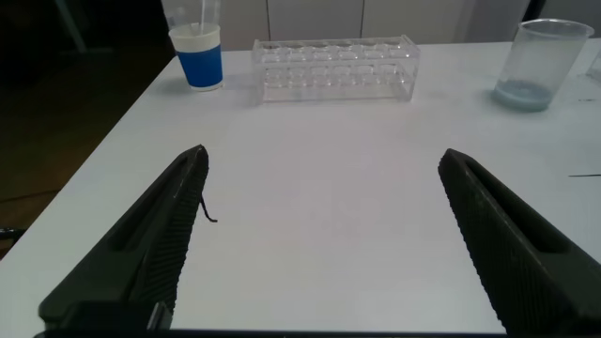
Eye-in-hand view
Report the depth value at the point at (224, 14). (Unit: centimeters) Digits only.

119.9

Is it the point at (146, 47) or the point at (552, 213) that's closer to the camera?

point at (552, 213)

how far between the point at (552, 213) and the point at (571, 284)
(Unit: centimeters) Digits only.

29.0

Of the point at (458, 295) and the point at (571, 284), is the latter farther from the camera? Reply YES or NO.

NO

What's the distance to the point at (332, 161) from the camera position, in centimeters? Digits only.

35.7

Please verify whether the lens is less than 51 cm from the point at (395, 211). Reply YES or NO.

YES

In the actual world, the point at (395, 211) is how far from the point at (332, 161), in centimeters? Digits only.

9.7

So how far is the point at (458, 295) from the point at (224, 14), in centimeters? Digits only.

126.6

